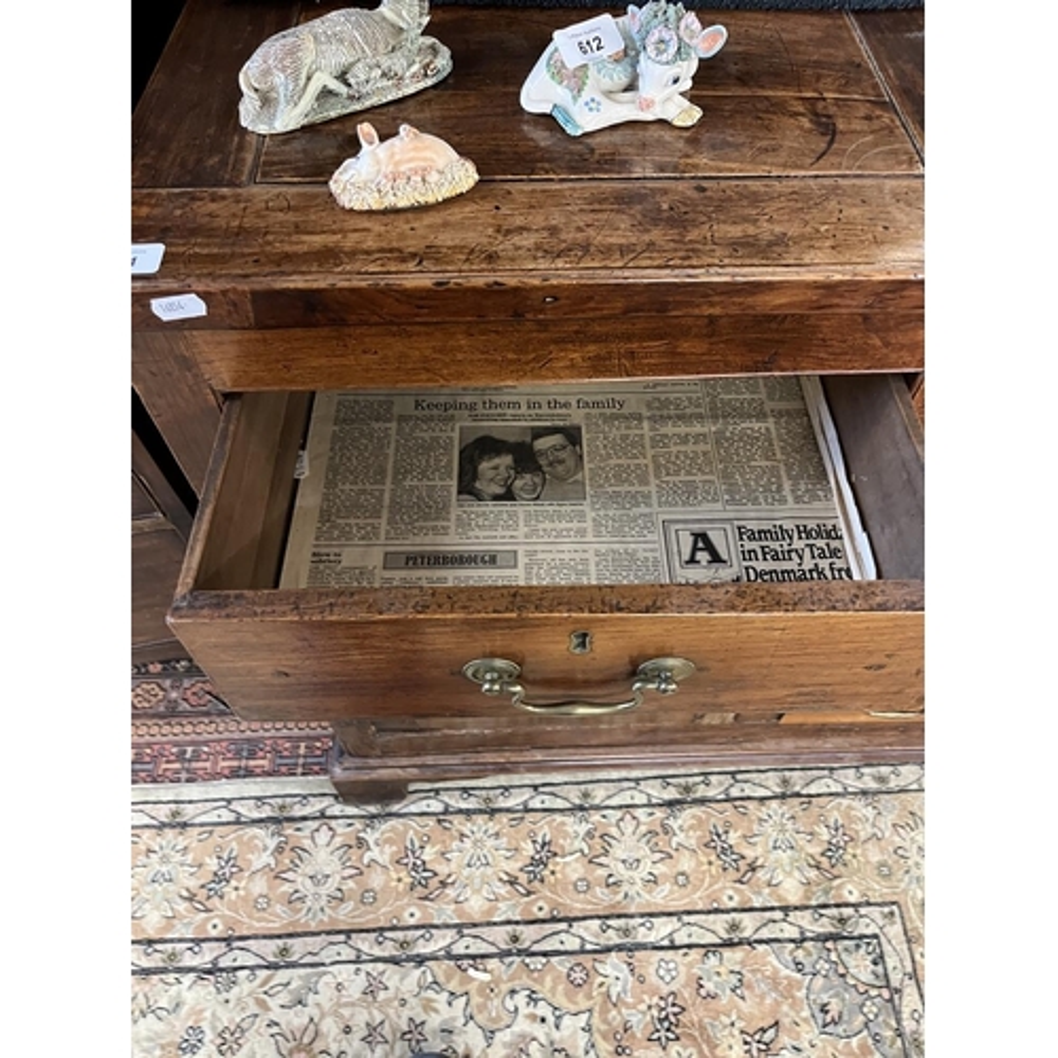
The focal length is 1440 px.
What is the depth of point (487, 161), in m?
0.91
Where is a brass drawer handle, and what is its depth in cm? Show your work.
Position in the image: (642, 682)
Endpoints: (468, 678), (692, 671)
Size in the image = sqrt((692 - 468)^2 + (678 - 671)^2) = 224 px
True size: about 13.9 cm
Distance = focal length * true size / size in the image = 1440 * 13.9 / 224 = 89.4 cm
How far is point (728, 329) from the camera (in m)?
0.90
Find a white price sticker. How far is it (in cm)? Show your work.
Position in the image: (589, 41)
Endpoints: (557, 47), (618, 32)
Size in the image = sqrt((618 - 557)^2 + (47 - 32)^2) = 63 px
True size: about 4.0 cm
Distance = focal length * true size / size in the image = 1440 * 4.0 / 63 = 91.4 cm
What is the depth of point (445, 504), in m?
1.09
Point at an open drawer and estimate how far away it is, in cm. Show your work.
Position in the image: (557, 623)
Endpoints: (170, 616), (919, 616)
Size in the image = 919 - 170 = 749 px
True size: about 46.6 cm
Distance = focal length * true size / size in the image = 1440 * 46.6 / 749 = 89.6 cm
